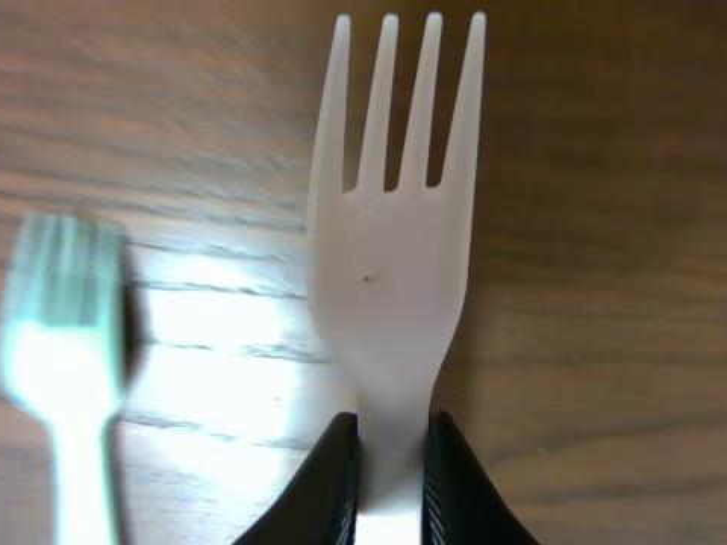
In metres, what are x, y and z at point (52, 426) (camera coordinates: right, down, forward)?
(-0.088, 0.043, 0.142)

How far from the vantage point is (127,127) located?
11.0 centimetres

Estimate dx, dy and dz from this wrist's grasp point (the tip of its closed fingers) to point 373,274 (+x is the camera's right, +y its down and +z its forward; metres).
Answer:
(-0.002, -0.034, 0.007)

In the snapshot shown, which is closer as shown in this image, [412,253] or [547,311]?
[412,253]

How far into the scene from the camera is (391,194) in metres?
0.102

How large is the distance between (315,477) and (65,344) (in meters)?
0.080

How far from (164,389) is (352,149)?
84mm

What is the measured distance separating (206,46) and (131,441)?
10.9 cm

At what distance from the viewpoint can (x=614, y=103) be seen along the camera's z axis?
10.5 cm

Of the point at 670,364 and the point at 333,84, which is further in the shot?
the point at 670,364

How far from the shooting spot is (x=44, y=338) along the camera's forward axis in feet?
0.387

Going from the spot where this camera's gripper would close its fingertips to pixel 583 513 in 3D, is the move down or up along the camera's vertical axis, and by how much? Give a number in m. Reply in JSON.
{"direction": "down", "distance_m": 0.042}

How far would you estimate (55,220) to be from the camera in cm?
11.8

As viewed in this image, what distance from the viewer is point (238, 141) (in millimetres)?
110

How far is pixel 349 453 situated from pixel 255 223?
0.061 m

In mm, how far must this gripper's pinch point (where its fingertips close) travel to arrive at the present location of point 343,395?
42

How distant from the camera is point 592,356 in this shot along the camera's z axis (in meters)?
0.129

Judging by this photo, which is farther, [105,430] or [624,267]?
[105,430]

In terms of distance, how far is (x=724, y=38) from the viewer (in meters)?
0.099

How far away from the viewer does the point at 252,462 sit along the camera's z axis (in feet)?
0.477

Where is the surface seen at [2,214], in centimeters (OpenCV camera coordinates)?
(-8.4, -1.4, 11.8)

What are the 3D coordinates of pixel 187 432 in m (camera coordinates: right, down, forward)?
(-0.050, 0.045, 0.142)

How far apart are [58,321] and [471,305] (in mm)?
99

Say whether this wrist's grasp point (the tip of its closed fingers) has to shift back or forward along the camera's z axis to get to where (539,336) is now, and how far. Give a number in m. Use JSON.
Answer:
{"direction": "forward", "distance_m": 0.032}

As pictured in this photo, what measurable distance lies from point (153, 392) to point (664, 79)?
0.484 ft
